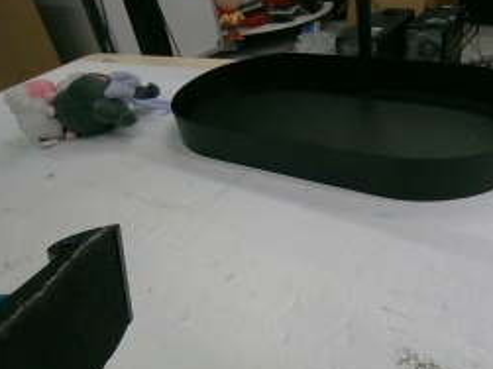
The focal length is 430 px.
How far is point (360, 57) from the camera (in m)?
0.37
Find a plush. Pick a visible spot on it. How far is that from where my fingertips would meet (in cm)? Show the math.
Where the fingertips would meet: at (317, 248), depth ≈ 11.2 cm
Plush: at (71, 110), depth ≈ 38.9 cm
Ahead = object depth - fingertip depth = 38.9 - 11.2 = 27.7 cm
Right of the fingertips ≈ -20.3 cm
Down from the fingertips ≈ -10.9 cm
Straight-line distance = sqrt(ahead^2 + right^2 + down^2) = sqrt(27.7^2 + (-20.3)^2 + (-10.9)^2) = 36.0 cm
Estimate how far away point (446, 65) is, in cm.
34.6
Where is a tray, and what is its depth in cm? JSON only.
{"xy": [399, 130], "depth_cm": 33.3}
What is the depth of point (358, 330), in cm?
19.2
